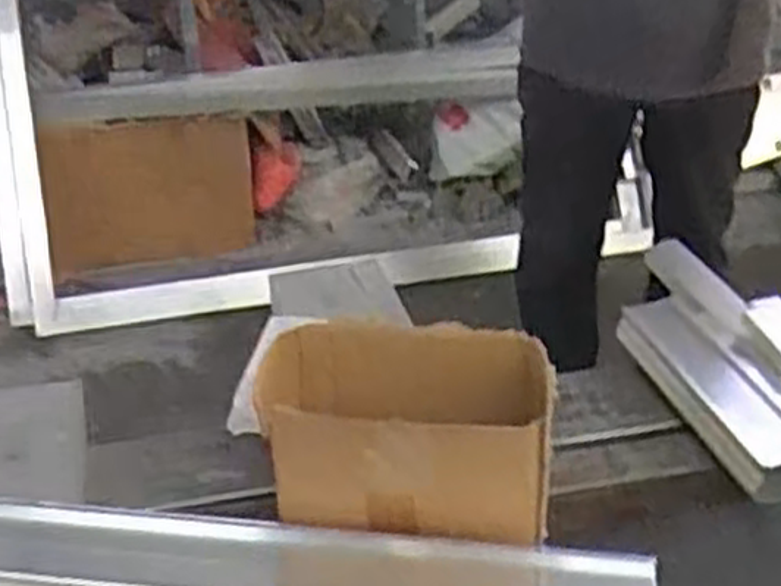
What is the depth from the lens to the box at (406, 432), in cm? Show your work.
Edges: (253, 406), (554, 406)
True size parallel to the image plane ≈ 27.5 cm
Size in pixels = 554 - 253 = 301 px
Focal length ≈ 1080 px
Depth = focal length × true size / size in pixels = 1080 × 27.5 / 301 = 98.7 cm
